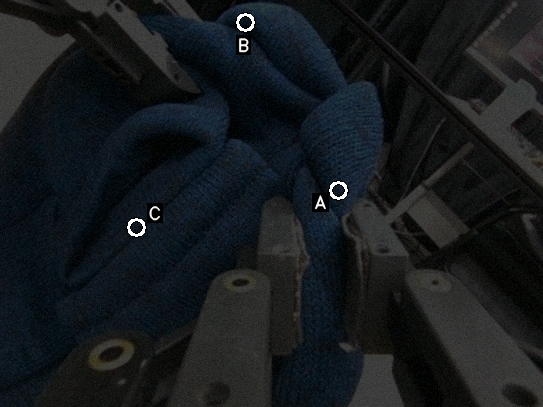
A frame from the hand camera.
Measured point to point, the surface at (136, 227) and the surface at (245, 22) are 3.2 inches apart.
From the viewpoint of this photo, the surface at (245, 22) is 5.1 inches away.
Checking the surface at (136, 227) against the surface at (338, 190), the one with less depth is the surface at (338, 190).
